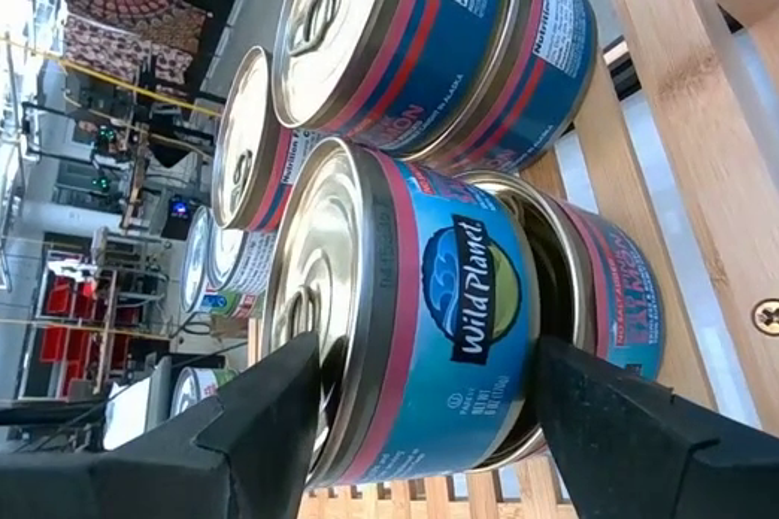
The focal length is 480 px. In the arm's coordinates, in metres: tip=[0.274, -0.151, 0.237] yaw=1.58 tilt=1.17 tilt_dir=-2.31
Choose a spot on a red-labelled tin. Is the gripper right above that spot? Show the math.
Red-labelled tin: pixel (615, 291)
Where the gripper would land: (429, 352)
Offset right in the picture: about 0.015 m
Offset up in the picture: about 0.017 m
Picture right, in the arm's axes = (cos(yaw), sin(yaw)) = (cos(1.58), sin(1.58)) = (-0.009, 1.000)
Picture up, in the arm's axes = (-sin(yaw), cos(yaw)) = (-1.000, -0.009)
Move = offset right * picture right + offset up * picture up = 0.015 * (-0.009, 1.000) + 0.017 * (-1.000, -0.009) = (-0.017, 0.015) m
Target = tip + move = (0.274, -0.151) + (-0.017, 0.015) = (0.257, -0.136) m
Distance to move = sqrt((-0.017)^2 + 0.015^2) = 0.023 m
Lined up (within 0.02 m)? 0.023 >= 0.02, so no
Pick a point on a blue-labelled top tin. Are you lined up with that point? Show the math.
Blue-labelled top tin: pixel (406, 312)
Where the gripper would land: (429, 352)
Offset right in the picture: about 0.015 m, ignoring height (the point only appears left of the landing spot because of the viewpoint)
Offset up in the picture: about 0.004 m
Picture right, in the arm's axes = (cos(yaw), sin(yaw)) = (cos(1.58), sin(1.58)) = (-0.009, 1.000)
Picture up, in the arm's axes = (-sin(yaw), cos(yaw)) = (-1.000, -0.009)
Move = offset right * picture right + offset up * picture up = 0.015 * (-0.009, 1.000) + 0.004 * (-1.000, -0.009) = (-0.004, 0.015) m
Target = tip + move = (0.274, -0.151) + (-0.004, 0.015) = (0.270, -0.136) m
Distance to move = sqrt((-0.004)^2 + 0.015^2) = 0.016 m
Lined up (within 0.02 m)? 0.016 < 0.02, so yes
